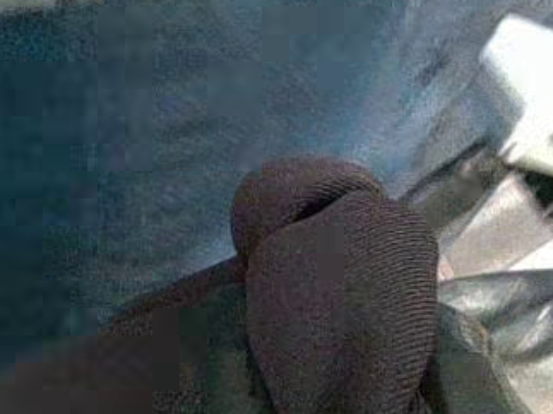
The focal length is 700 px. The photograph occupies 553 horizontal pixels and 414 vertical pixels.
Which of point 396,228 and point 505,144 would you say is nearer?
point 396,228

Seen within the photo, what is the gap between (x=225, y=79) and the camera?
6.97 inches

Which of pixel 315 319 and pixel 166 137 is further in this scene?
pixel 166 137

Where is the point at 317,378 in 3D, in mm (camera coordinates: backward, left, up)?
(-65, -4, -16)

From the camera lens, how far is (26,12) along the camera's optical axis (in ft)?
0.39

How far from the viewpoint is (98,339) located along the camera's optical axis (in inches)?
4.73

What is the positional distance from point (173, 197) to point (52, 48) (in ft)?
0.30

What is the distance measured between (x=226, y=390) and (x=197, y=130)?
0.435 feet

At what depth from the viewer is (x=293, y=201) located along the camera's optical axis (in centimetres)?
8.6

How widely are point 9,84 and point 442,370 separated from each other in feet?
0.35

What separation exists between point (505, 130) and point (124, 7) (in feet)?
0.41

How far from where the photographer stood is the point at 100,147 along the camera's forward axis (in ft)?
0.58

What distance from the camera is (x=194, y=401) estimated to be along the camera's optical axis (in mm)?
68

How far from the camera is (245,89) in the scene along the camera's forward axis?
0.19 m

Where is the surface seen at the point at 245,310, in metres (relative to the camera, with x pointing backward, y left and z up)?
(-0.077, 0.003, -0.012)

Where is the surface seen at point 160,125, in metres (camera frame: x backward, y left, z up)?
(-0.182, 0.030, 0.021)

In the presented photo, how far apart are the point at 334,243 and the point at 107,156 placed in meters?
0.12

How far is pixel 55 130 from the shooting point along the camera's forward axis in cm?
16.2

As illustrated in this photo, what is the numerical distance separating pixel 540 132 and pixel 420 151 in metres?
0.09

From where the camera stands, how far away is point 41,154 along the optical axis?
169 millimetres

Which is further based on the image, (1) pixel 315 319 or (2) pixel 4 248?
(2) pixel 4 248
